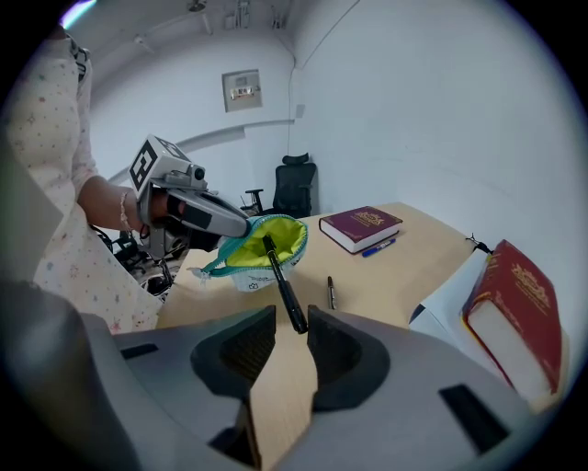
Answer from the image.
**How far from the camera would you say the surface at [288, 119] is?**
~140.8 centimetres

**Compute the depth of the black pen at [280, 281] in camera coordinates.**
~13.1 centimetres

**Estimate the camera's range to the surface at [289, 357].**
~16.2 centimetres

**Kindly provide the distance between the black pen at [280, 281] and the surface at [197, 315].**
~22.8 centimetres

**Checking: how far is the surface at [289, 357] from the surface at [288, 119]?**
~205.8 centimetres

